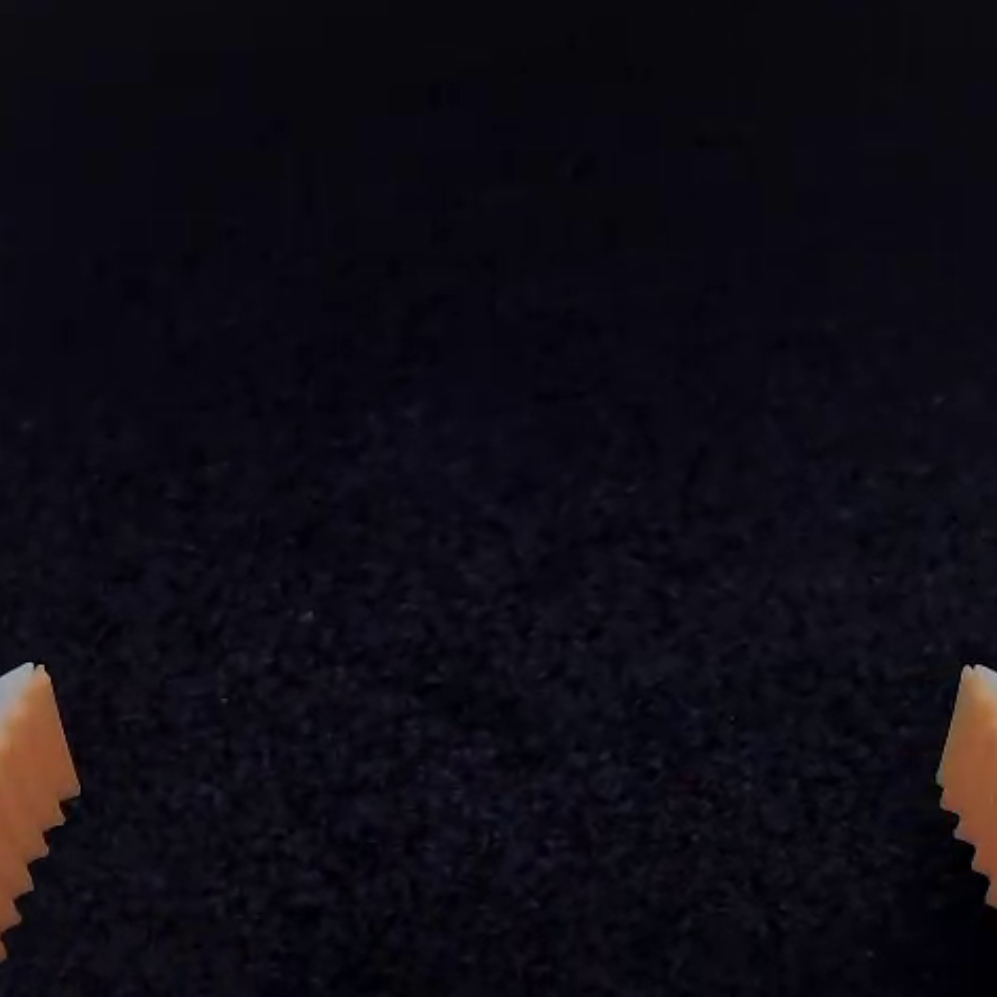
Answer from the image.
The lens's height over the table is eighteen centimetres.
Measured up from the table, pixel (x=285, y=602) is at zero centimetres.
